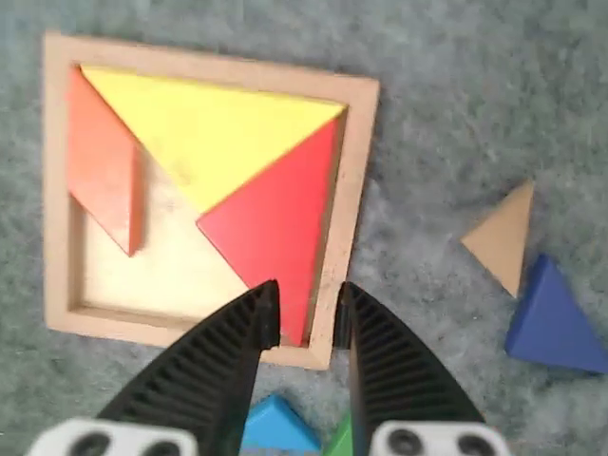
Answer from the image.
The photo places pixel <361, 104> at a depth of 155 mm.
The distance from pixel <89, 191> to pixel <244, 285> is 71 mm.
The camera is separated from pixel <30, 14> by 160 mm.
